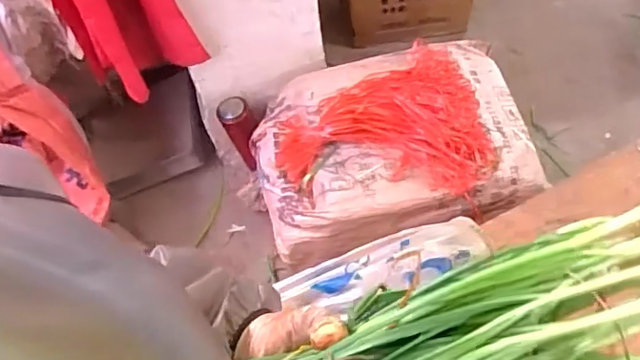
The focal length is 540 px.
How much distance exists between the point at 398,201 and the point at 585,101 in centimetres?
78.8

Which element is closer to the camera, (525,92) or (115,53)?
(115,53)

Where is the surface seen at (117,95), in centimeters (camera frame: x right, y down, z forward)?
(-39.0, -16.5, 110.9)

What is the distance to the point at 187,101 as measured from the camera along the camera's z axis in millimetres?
1136

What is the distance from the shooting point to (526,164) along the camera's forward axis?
90.1cm

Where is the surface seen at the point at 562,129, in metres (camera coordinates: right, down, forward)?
(0.567, -0.118, 1.203)

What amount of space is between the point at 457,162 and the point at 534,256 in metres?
0.639

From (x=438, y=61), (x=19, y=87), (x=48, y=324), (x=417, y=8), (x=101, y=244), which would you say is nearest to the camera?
(x=48, y=324)

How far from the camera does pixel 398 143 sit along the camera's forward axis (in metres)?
0.949

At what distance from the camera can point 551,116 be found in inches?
55.33

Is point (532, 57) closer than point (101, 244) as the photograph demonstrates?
No

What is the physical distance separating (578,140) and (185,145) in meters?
0.869

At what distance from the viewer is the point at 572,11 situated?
1415 mm

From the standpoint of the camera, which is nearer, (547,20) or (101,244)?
(101,244)

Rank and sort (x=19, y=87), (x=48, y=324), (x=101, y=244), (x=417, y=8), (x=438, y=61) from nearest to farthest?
(x=48, y=324) < (x=101, y=244) < (x=19, y=87) < (x=438, y=61) < (x=417, y=8)

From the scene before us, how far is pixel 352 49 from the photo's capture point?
1.405 m

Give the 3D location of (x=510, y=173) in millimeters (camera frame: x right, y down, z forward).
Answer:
(327, -11, 887)

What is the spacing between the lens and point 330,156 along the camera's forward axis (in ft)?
3.157

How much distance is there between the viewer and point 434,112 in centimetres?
93.7

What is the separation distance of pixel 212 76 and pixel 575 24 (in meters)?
0.986

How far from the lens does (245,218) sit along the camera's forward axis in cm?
114.7

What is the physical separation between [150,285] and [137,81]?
0.730m

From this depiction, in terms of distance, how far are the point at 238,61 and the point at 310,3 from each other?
174 millimetres
